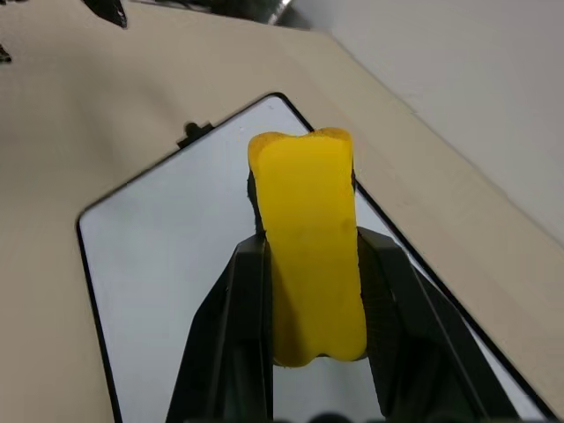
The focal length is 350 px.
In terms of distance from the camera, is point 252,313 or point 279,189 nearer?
point 252,313

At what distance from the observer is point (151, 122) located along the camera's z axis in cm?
37.3

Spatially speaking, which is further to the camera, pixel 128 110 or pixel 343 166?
pixel 128 110

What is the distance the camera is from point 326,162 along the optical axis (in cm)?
9.0

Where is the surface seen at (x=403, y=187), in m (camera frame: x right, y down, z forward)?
(0.163, -0.031, 0.450)

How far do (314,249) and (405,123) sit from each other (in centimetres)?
55.4

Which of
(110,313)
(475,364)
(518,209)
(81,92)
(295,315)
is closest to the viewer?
(475,364)

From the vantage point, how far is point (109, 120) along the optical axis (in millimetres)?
356

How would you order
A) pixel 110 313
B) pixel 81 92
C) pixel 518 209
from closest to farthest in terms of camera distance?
pixel 110 313 → pixel 81 92 → pixel 518 209

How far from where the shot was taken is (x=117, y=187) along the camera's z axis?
312 millimetres

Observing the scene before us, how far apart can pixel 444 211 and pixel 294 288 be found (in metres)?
0.418

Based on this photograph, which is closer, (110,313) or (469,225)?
(110,313)

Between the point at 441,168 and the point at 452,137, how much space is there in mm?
86

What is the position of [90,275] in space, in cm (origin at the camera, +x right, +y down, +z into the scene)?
(-13.6, 4.7, 25.0)

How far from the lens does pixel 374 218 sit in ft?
0.648

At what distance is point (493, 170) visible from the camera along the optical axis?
52.3 centimetres

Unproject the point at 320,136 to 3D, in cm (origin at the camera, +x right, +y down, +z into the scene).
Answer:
(1.1, -2.0, 9.2)

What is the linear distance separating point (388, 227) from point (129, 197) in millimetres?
194

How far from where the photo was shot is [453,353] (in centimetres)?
6.0

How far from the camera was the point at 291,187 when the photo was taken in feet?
0.293

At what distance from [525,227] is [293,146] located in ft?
1.697

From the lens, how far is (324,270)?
0.085m

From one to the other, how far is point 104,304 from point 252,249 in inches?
7.89
